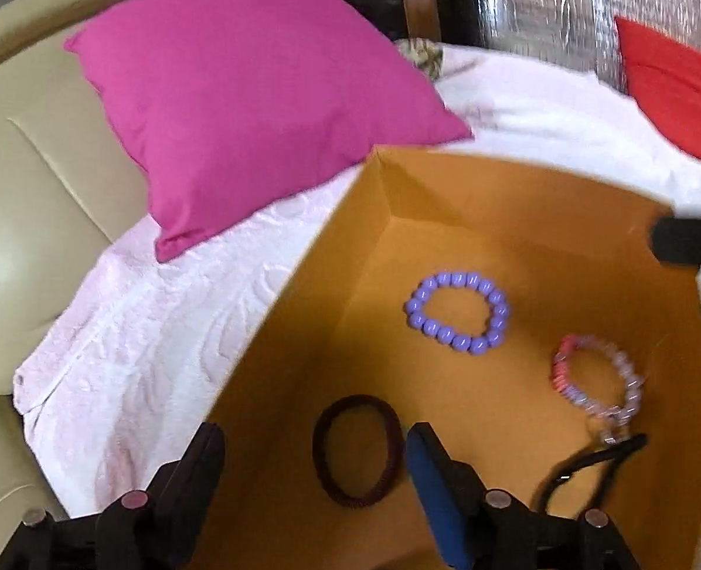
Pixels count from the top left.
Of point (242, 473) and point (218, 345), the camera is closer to point (242, 473).
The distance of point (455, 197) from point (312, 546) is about 215 millimetres.
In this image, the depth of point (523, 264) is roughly 211 millimetres.
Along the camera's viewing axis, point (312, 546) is 128 millimetres out.
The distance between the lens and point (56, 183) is 276 millimetres.
